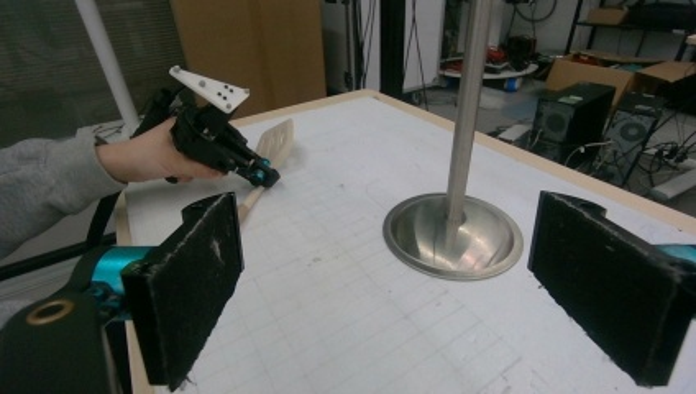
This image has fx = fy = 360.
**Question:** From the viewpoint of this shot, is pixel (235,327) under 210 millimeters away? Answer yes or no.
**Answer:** No.

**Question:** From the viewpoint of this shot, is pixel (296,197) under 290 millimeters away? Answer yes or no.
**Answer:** No.

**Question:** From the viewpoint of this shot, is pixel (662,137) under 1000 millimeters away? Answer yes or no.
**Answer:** No.

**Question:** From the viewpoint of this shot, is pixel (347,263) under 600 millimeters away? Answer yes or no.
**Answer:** Yes.

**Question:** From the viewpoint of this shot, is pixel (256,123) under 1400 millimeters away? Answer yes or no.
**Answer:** Yes.

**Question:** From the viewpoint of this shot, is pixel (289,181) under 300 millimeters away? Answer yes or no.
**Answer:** No.

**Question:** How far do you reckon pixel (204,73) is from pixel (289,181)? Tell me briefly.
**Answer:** The estimated distance from pixel (289,181) to pixel (204,73) is 1728 millimeters.

